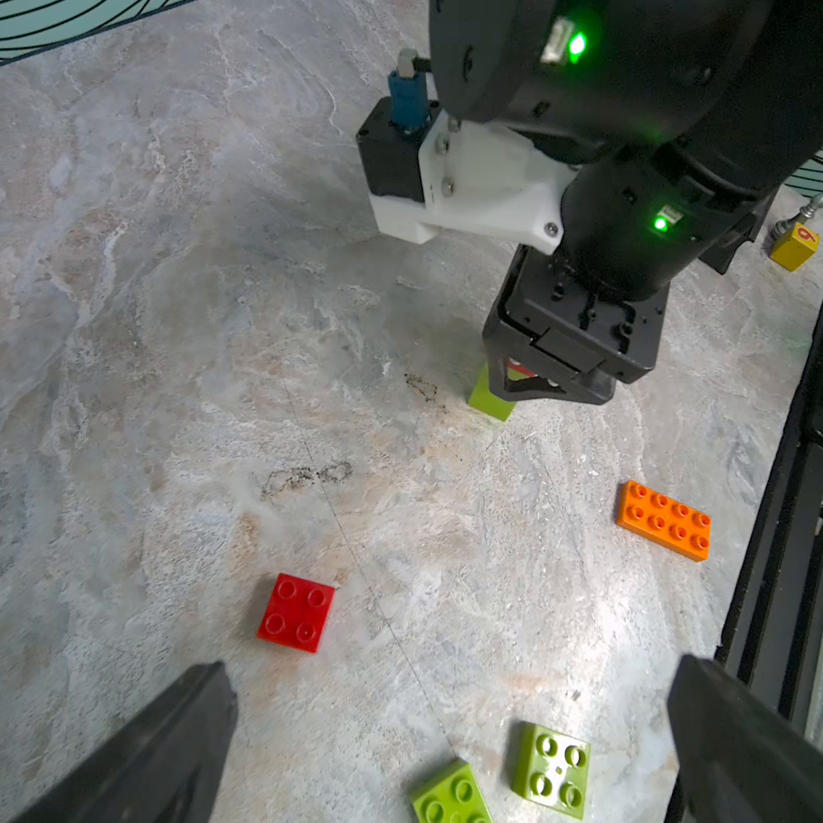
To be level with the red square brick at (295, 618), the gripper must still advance 111 mm.
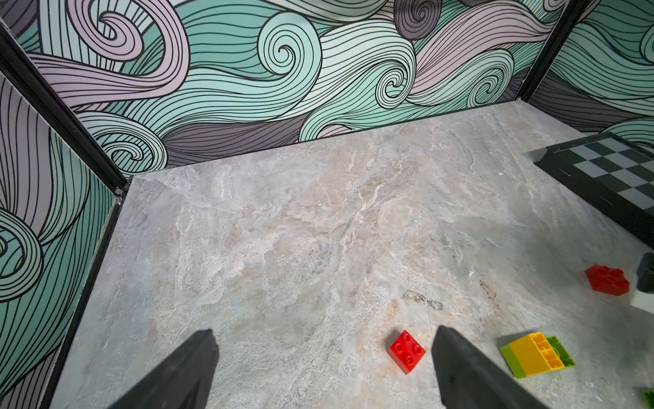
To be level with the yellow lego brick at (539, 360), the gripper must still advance 97 mm.
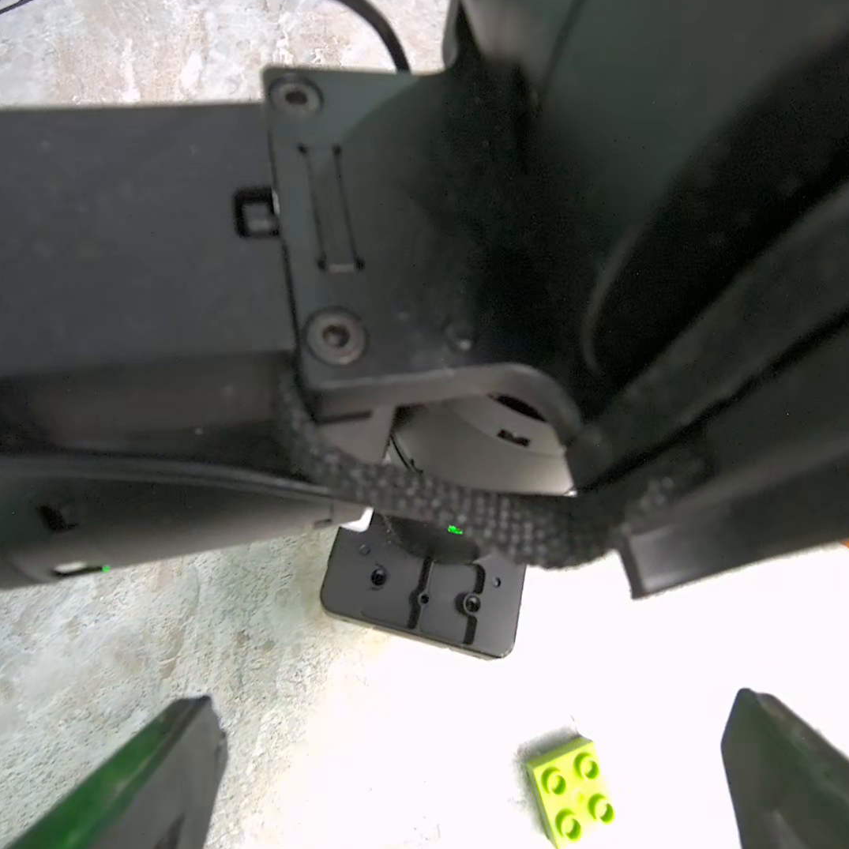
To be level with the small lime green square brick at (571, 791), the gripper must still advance 83 mm.
